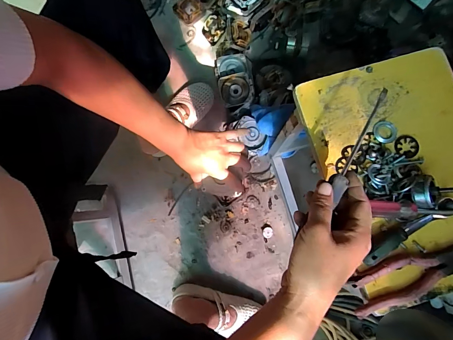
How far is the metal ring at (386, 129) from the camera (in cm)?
42.8
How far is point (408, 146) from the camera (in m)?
0.422
